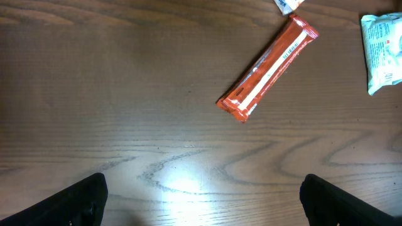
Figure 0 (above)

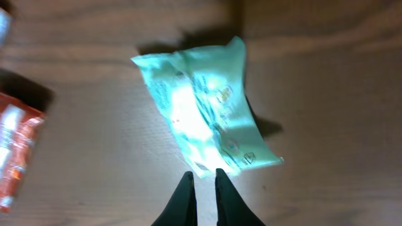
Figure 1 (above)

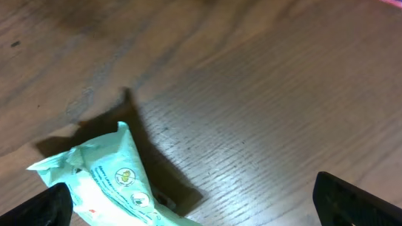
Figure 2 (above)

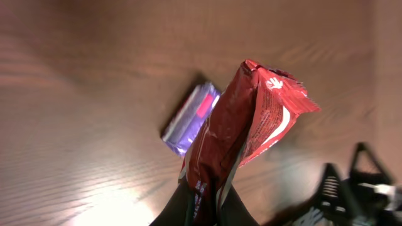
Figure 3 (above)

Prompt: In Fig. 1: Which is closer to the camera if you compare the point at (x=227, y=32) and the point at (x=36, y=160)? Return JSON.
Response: {"result": "point at (x=227, y=32)"}

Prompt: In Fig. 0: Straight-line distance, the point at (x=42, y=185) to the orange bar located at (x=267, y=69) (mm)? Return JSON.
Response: {"result_mm": 350}

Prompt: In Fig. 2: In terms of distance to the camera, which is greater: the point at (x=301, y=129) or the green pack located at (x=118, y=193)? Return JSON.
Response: {"result": "point at (x=301, y=129)"}

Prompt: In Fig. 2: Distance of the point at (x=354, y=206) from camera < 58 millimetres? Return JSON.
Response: {"result": false}

